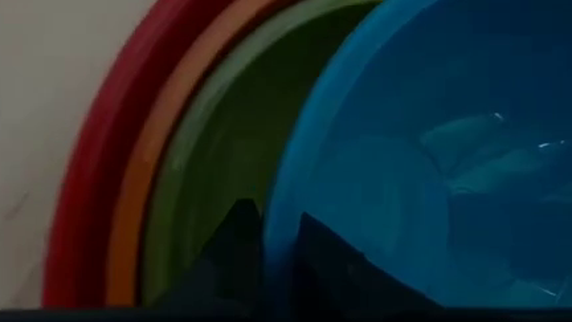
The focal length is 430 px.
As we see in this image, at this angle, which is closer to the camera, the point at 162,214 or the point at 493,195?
the point at 162,214

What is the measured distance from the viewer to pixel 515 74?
0.478 feet

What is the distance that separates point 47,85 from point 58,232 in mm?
114

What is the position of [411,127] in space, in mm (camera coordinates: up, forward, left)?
(11, 143, -40)

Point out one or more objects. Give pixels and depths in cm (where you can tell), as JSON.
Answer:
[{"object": "orange bowl", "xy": [158, 139], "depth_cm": 11.5}, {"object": "lime green bowl", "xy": [228, 134]}]

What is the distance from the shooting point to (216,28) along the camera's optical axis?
12.4 centimetres

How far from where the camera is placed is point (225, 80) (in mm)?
125

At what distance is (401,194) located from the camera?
0.144 m

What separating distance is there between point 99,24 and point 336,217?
0.488 feet

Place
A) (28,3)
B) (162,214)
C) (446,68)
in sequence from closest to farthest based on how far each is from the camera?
(162,214) → (446,68) → (28,3)

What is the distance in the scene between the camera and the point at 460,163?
0.154m

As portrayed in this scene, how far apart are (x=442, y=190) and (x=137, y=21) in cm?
15.8

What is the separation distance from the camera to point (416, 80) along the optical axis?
13.5 cm

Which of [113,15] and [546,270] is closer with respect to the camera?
[546,270]

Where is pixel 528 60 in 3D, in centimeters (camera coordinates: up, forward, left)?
(3.2, 14.3, -7.6)

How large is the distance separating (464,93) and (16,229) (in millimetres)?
188

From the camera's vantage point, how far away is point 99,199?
0.349 ft

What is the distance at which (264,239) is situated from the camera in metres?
0.084
